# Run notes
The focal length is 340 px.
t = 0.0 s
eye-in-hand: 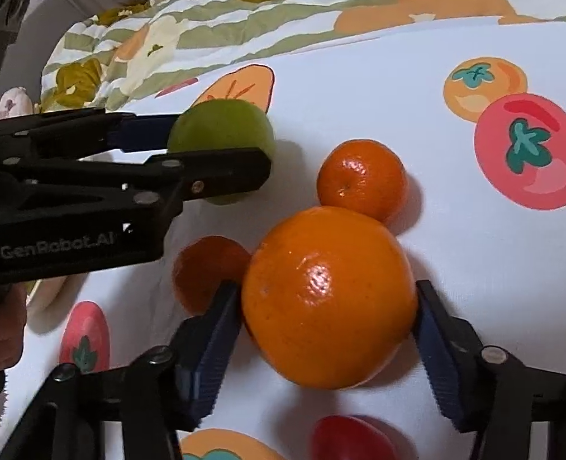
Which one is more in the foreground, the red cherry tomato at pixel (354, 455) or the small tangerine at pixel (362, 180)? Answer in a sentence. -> Between the red cherry tomato at pixel (354, 455) and the small tangerine at pixel (362, 180), the one that comes first in depth is the red cherry tomato.
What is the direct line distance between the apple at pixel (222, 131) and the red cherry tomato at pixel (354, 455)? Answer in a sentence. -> Taking depth into account, the apple at pixel (222, 131) and the red cherry tomato at pixel (354, 455) are 13.4 centimeters apart.
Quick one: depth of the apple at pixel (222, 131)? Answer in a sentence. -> The apple at pixel (222, 131) appears at a camera distance of 14.2 centimeters.
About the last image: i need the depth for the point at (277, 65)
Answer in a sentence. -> Measured from the camera, the point at (277, 65) is 22.6 centimeters away.
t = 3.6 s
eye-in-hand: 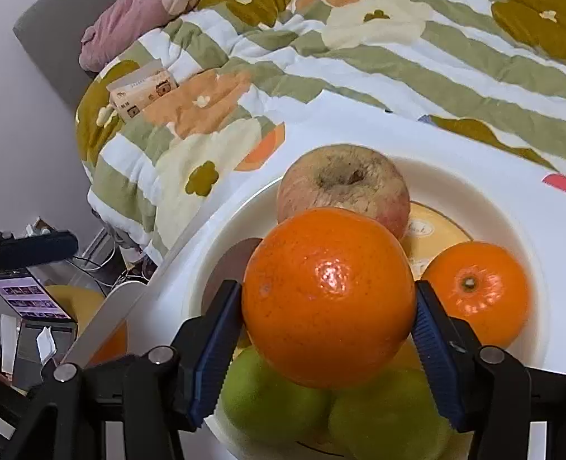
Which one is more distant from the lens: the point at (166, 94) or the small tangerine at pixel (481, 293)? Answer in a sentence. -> In terms of distance to the camera, between the point at (166, 94) and the small tangerine at pixel (481, 293) the larger belongs to the point at (166, 94).
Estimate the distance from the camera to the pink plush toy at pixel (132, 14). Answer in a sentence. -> The estimated depth of the pink plush toy at pixel (132, 14) from the camera is 74.6 centimeters.
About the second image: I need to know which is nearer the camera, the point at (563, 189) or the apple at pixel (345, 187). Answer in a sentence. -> Weighing the point at (563, 189) against the apple at pixel (345, 187) for camera distance, the nearer is the apple at pixel (345, 187).
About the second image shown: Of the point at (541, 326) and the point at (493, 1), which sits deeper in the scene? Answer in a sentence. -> Measured from the camera, the farther of the point at (541, 326) and the point at (493, 1) is the point at (493, 1).
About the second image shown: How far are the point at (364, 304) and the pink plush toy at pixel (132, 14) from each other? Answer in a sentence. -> The actual distance between the point at (364, 304) and the pink plush toy at pixel (132, 14) is close to 99.9 centimeters.
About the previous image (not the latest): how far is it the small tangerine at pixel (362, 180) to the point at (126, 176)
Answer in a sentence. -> The 3D distance between the small tangerine at pixel (362, 180) and the point at (126, 176) comes to 8.3 centimeters.
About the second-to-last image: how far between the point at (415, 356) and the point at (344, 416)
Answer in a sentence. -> The point at (415, 356) and the point at (344, 416) are 3.5 centimeters apart.
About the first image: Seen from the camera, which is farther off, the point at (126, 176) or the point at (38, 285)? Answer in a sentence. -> Checking the point at (126, 176) against the point at (38, 285), the farther from the camera turns out to be the point at (38, 285).
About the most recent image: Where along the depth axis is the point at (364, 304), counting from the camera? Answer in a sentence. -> The point at (364, 304) has a depth from the camera of 9.2 centimeters.
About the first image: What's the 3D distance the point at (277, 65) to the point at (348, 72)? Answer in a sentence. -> A straight line from the point at (277, 65) to the point at (348, 72) would be 6.1 centimeters long.
